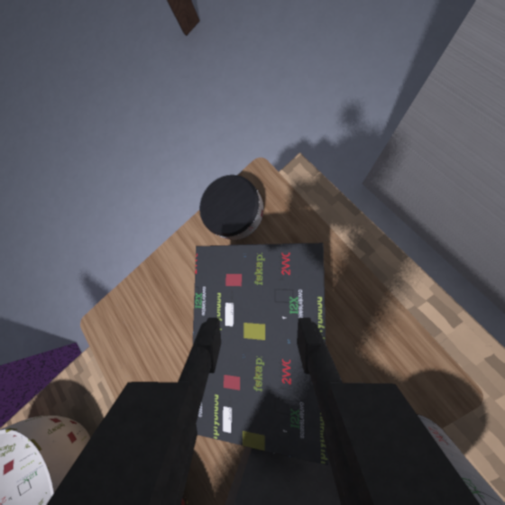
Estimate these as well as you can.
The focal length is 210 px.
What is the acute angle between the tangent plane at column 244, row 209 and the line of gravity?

90°.

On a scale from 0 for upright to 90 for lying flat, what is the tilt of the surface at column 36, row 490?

38°.

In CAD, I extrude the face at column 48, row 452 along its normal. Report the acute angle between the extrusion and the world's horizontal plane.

2°.

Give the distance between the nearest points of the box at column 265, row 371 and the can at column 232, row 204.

0.019 metres.

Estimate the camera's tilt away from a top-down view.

16°.

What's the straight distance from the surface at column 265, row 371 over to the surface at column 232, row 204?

0.193 metres.

